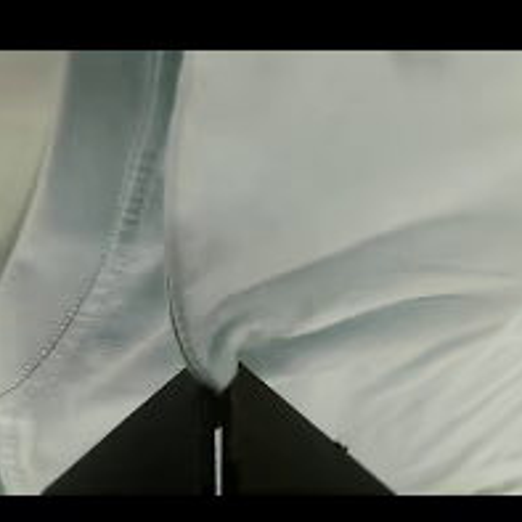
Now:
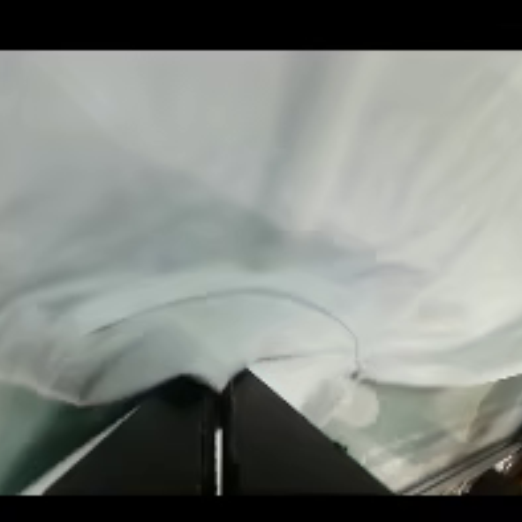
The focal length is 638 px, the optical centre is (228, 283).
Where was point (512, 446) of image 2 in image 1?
out of view
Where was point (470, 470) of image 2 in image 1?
out of view
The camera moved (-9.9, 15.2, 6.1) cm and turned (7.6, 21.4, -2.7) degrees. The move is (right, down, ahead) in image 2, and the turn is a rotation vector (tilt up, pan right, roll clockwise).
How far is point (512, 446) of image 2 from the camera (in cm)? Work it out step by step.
In image 1: out of view, so can't triangulate
Estimated depth ≈ 77.7 cm
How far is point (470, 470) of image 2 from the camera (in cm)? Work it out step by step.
In image 1: out of view, so can't triangulate
Estimated depth ≈ 65.9 cm
